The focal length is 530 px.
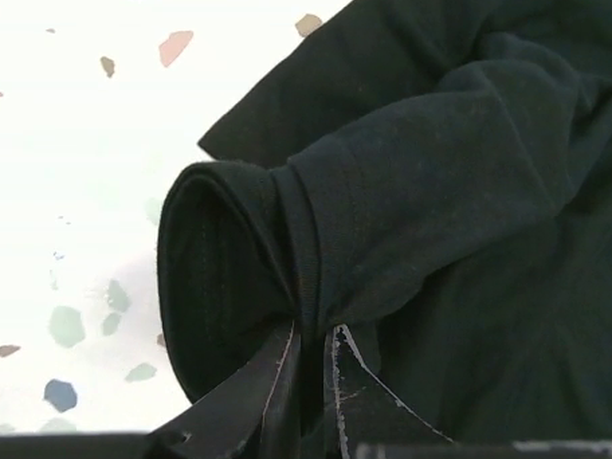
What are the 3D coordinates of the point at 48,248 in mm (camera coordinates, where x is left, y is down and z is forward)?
(121, 9, 254)

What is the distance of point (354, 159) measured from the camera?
0.570ft

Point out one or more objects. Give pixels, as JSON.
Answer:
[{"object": "black t-shirt", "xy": [509, 122]}]

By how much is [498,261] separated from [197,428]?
0.881 feet

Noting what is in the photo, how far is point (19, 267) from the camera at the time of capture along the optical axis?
9.83 inches

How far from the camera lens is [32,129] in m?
0.263

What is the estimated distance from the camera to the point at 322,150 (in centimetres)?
17.3

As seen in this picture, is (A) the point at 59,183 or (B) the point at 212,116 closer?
(A) the point at 59,183

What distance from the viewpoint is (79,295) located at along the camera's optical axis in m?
0.254

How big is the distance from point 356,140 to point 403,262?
4.5cm

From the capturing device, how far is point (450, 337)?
293 millimetres

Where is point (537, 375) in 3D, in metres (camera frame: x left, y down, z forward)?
(-0.142, 0.089, 0.308)

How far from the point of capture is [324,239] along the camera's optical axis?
0.156m

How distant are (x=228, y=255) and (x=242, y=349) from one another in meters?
0.029

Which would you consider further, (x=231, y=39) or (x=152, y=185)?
(x=231, y=39)

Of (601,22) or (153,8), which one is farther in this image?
(601,22)

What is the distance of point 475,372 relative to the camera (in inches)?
11.61

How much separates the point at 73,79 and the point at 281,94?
10.6 centimetres
